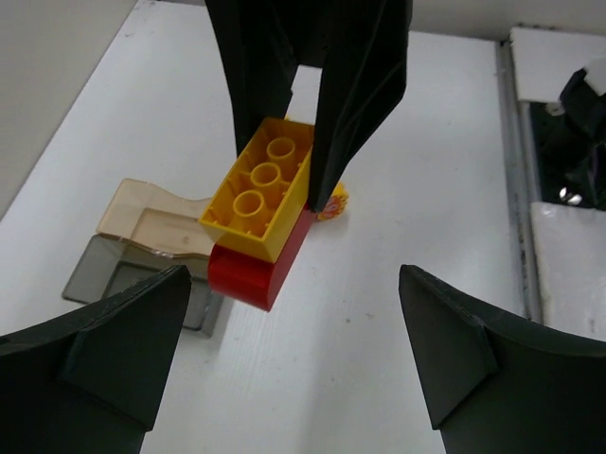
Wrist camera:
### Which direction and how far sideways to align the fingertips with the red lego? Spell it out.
left by two centimetres

